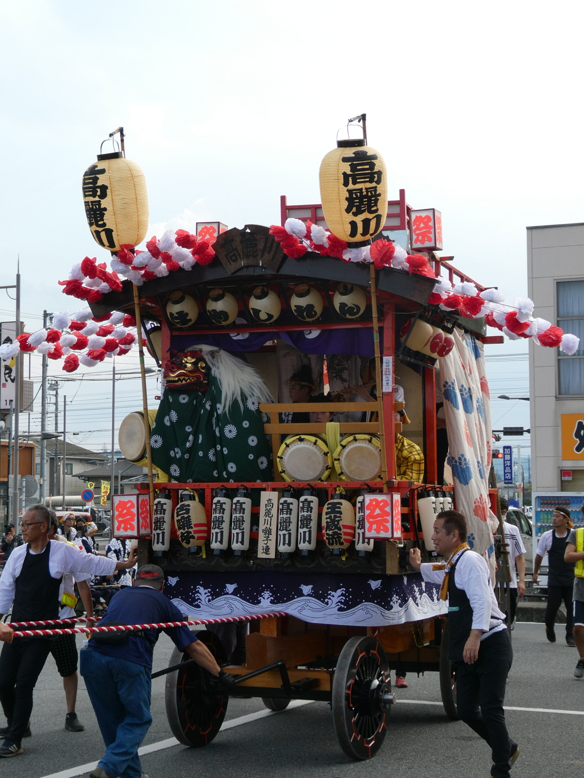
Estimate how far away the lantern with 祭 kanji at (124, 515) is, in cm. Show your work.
Edge pixels: (124, 495), (125, 537)
Real span ≈ 34.8 cm
Apparent span = √((125 - 124)² + (537 - 495)²) = 42 px
Focal length ≈ 900 px
Distance from the camera = focal length × real span / apparent span = 900 × 34.8 / 42 = 745.7 cm
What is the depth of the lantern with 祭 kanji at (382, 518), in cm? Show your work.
Edge pixels: (382, 493), (382, 539)
Real span ≈ 33.5 cm
Apparent span = 539 - 493 = 46 px
Distance from the camera = focal length × real span / apparent span = 900 × 33.5 / 46 = 655.4 cm
